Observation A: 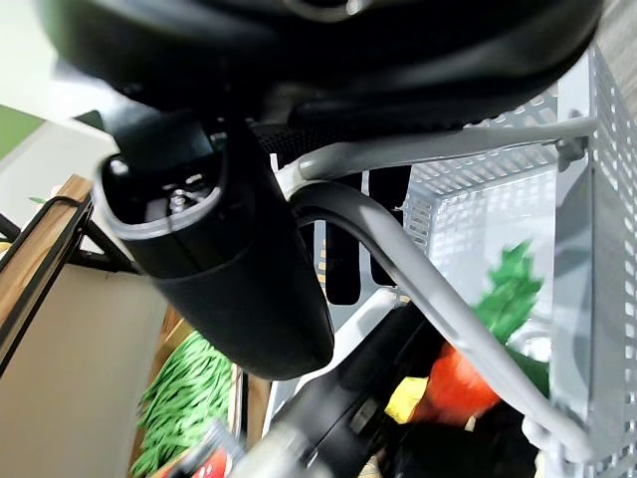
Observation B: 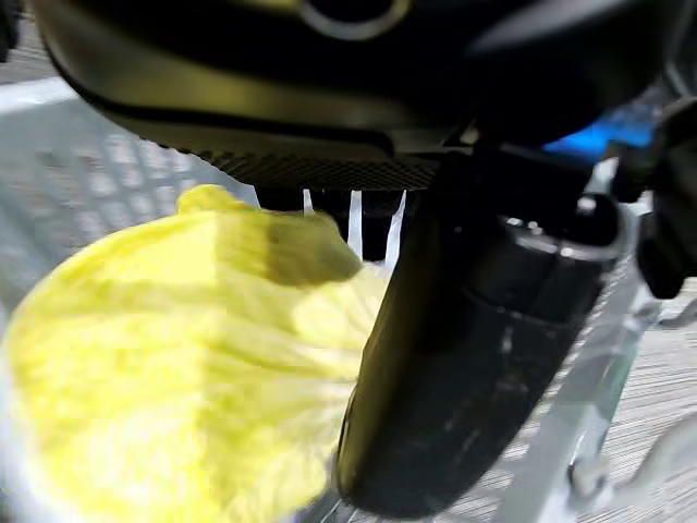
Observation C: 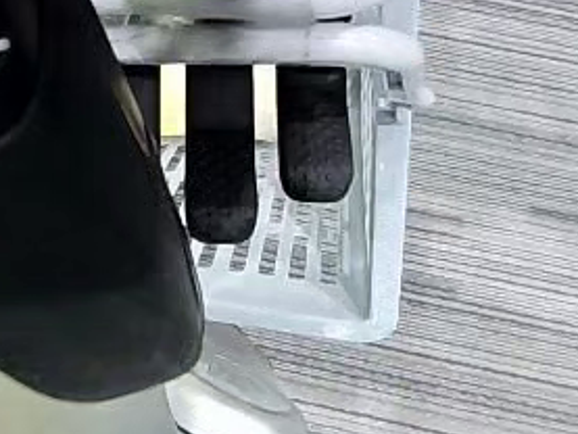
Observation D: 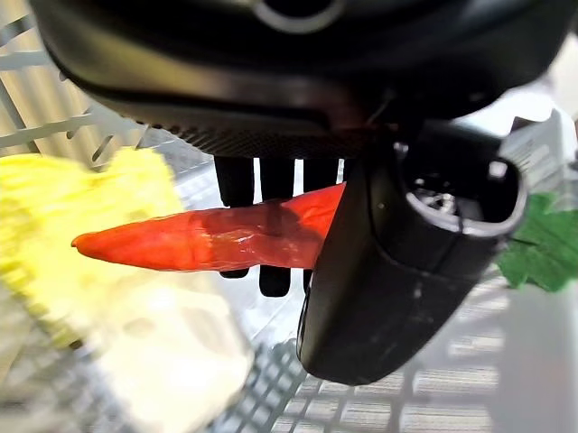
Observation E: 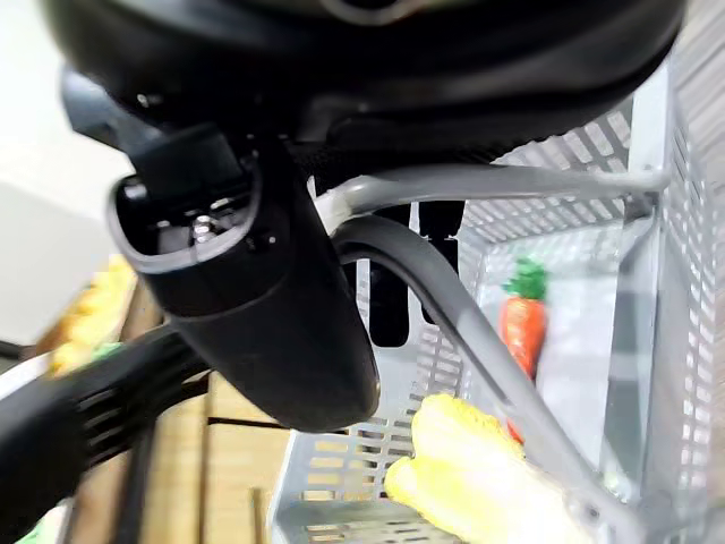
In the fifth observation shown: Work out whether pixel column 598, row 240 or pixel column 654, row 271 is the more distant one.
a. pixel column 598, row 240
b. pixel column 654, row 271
a. pixel column 598, row 240

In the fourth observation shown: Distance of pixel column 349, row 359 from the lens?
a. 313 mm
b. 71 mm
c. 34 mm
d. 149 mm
b. 71 mm

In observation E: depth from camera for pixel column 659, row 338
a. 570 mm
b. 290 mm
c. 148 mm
c. 148 mm

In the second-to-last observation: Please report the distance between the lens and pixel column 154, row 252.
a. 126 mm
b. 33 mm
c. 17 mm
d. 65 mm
a. 126 mm

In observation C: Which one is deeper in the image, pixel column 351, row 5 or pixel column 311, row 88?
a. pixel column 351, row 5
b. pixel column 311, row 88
b. pixel column 311, row 88

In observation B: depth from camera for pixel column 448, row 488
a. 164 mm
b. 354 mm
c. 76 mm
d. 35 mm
c. 76 mm

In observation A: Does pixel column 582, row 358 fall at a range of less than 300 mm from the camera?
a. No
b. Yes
b. Yes

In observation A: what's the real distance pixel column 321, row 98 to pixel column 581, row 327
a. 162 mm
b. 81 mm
a. 162 mm

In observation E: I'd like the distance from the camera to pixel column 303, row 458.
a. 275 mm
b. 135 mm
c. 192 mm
a. 275 mm

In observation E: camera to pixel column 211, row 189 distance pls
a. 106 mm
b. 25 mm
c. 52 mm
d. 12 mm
c. 52 mm

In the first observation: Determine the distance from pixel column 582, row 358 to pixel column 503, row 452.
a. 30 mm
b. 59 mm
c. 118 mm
b. 59 mm

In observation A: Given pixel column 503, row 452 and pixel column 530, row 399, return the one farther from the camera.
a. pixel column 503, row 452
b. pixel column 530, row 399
a. pixel column 503, row 452

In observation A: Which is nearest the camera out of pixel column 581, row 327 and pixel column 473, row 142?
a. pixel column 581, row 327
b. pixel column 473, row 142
b. pixel column 473, row 142

